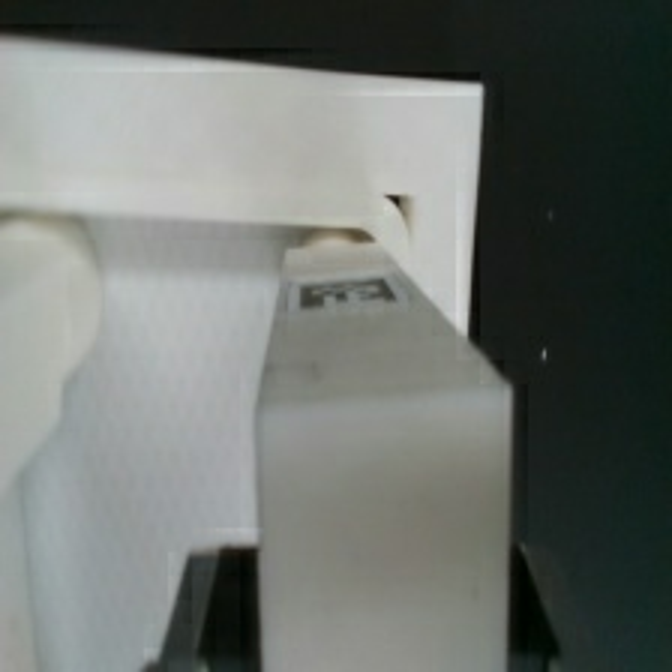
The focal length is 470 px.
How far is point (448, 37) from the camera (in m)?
0.174
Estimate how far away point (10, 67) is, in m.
0.142
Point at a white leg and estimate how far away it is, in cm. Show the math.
Pixel: (367, 451)
Edges: (259, 456), (511, 456)
Size in the image = 511 - 259 = 252 px
True size: about 3.5 cm
Depth = focal length * true size / size in the image = 470 * 3.5 / 252 = 6.5 cm
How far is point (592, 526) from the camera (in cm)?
20.6
